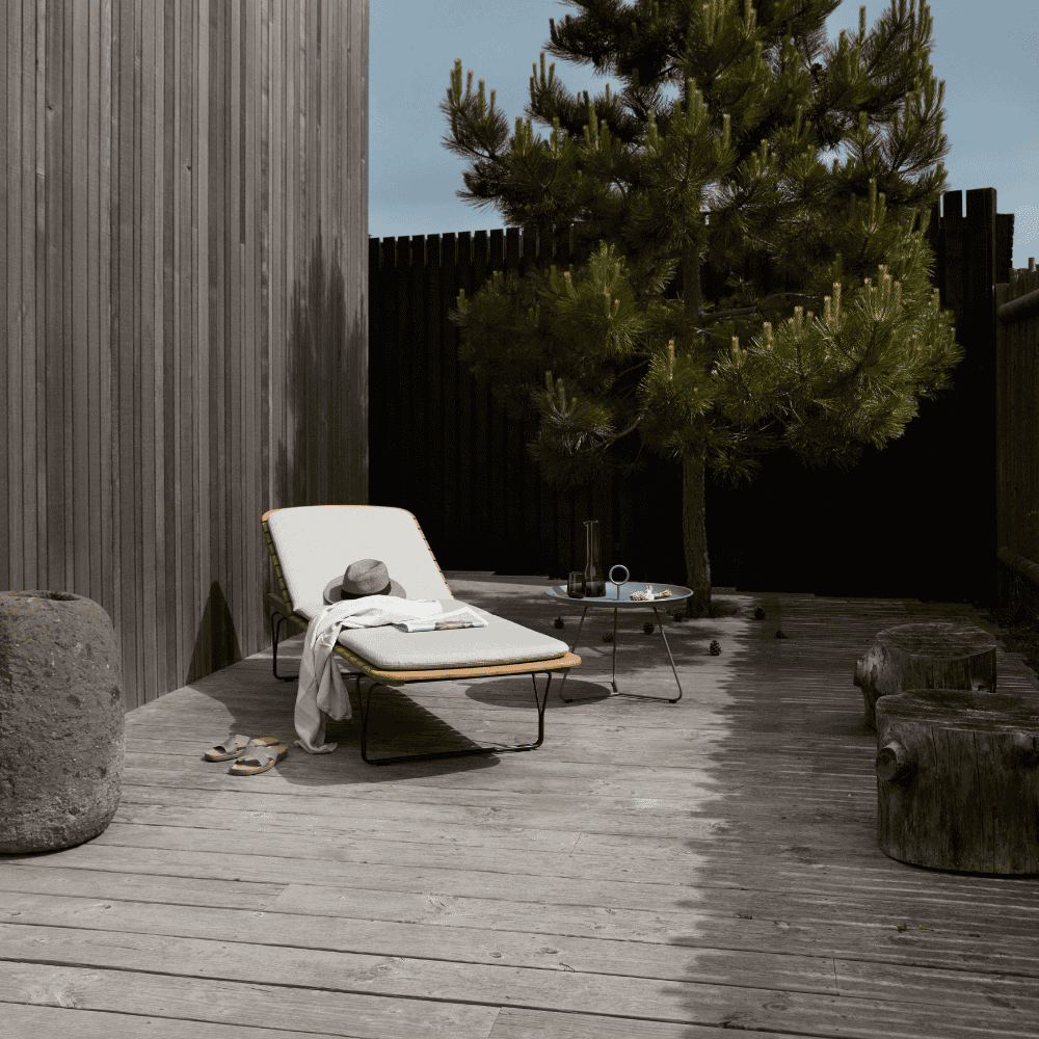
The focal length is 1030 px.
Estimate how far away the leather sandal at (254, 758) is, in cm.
308.2
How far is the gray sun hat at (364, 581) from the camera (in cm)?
387.7
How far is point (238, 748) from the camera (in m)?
3.170
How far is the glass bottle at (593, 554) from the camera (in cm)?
424.6
